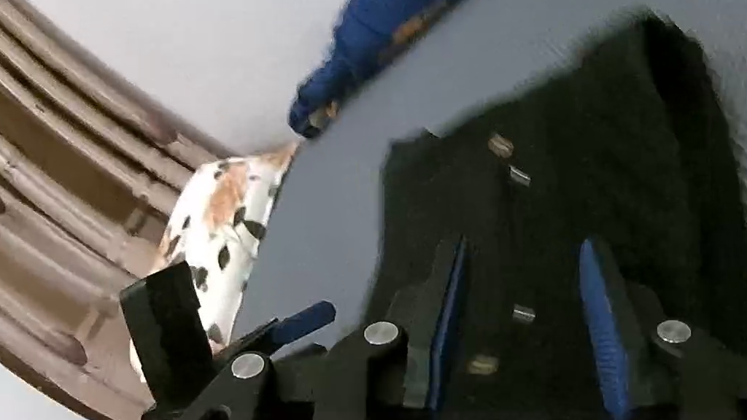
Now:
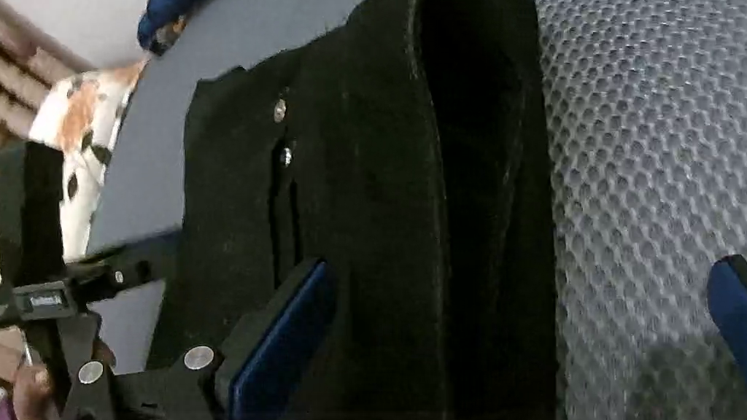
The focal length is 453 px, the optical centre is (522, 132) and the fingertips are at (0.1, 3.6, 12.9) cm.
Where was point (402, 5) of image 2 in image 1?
[620, 49]
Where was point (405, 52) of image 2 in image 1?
[634, 83]
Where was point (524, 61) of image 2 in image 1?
[706, 90]
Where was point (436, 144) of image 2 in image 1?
[676, 155]
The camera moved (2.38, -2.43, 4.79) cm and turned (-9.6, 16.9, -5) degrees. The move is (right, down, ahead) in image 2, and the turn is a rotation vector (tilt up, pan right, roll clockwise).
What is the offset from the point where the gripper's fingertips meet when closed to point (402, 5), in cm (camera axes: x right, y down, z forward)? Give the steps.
Same point in image 1: (620, 49)
Lens distortion: too large to triangulate
Depth ≈ 11.8 cm
Right of the camera ≈ -3.3 cm
Down from the camera ≈ -3.5 cm
Offset = (right, down, depth) - fingertips = (-3.3, -3.5, 11.8) - (0.1, 3.6, 12.9) = (-3.4, -7.1, -1.1) cm
Between the fingers? no
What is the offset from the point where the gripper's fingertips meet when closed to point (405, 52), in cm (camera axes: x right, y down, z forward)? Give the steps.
Same point in image 1: (634, 83)
Lens distortion: small
Corrected for the turn = (634, 83) rotated by (9.6, -16.9, 5) degrees = (507, 11)
Shift in x = 507 - 405 = 102 px
Pixels from centre = 507 - 522 = -15 px
Depth = (focal length × move right - pixels from centre × move ahead) / shift = (453 × 2.38 - (-15) × 4.79) / 102 = (1078.14 - (-71.85)) / 102 = 1149.99 / 102 = 11.3 cm
Right of the camera = (x - centre x) × depth / focal length = (405 - 522) × 11.3 / 453 = -2.9 cm
Down from the camera = (y - centre y) × depth / focal length = (52 - 132) × 11.3 / 453 = -2.0 cm
Offset = (right, down, depth) - fingertips = (-2.9, -2.0, 11.3) - (0.1, 3.6, 12.9) = (-3.0, -5.6, -1.6) cm
Between the fingers? no
